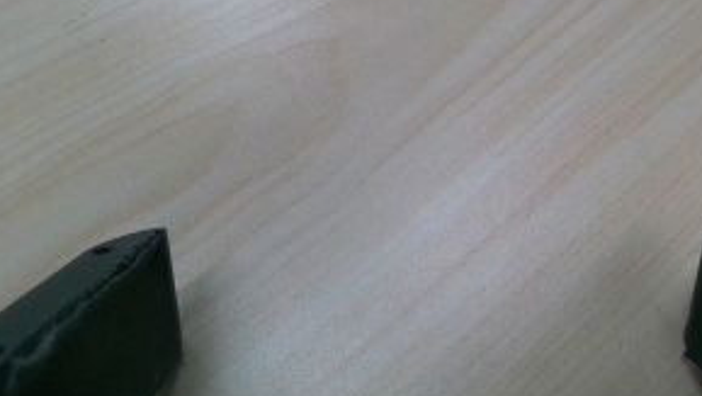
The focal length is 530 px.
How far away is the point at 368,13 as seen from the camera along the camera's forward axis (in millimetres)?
139

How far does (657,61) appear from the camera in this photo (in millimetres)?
128

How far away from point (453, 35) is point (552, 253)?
62 millimetres

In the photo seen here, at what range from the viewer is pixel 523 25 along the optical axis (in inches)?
5.33

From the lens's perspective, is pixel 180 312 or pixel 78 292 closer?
pixel 78 292

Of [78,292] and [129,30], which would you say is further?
[129,30]

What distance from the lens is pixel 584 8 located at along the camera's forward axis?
0.451 feet

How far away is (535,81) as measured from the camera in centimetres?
12.7

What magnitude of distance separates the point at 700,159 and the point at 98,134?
0.451ft

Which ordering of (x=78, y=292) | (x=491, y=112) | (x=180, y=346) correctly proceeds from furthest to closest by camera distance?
(x=491, y=112)
(x=180, y=346)
(x=78, y=292)

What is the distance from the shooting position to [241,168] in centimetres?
11.8

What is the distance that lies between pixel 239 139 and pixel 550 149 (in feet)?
0.23

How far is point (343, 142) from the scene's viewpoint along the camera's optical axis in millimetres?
121

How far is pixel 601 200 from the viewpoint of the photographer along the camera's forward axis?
0.364ft

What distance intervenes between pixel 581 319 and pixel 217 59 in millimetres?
103

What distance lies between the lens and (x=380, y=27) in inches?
5.38

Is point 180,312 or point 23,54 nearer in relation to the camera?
point 180,312

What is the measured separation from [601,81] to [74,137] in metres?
0.12

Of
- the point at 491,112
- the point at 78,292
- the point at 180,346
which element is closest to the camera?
the point at 78,292

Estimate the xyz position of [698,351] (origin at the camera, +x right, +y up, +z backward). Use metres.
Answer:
(0.064, -0.028, -0.092)

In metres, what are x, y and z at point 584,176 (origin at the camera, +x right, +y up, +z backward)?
(0.052, 0.005, -0.114)

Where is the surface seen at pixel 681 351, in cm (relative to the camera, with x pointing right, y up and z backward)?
(6.3, -2.9, -9.6)

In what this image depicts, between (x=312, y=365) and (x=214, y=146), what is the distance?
0.178 feet
